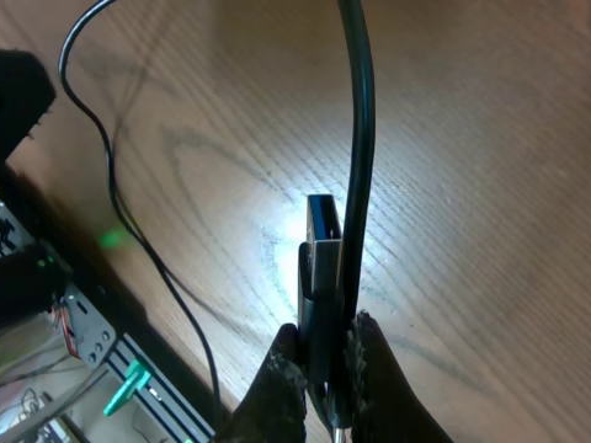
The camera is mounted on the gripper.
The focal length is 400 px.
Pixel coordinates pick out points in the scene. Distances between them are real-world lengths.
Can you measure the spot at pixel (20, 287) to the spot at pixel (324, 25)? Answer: 327 mm
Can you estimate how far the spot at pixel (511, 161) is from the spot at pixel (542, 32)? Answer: 67 mm
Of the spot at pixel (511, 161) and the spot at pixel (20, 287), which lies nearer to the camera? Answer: the spot at pixel (511, 161)
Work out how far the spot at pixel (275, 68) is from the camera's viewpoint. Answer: 266 mm
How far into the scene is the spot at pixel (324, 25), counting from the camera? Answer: 245 mm
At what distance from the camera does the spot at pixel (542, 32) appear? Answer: 195 mm
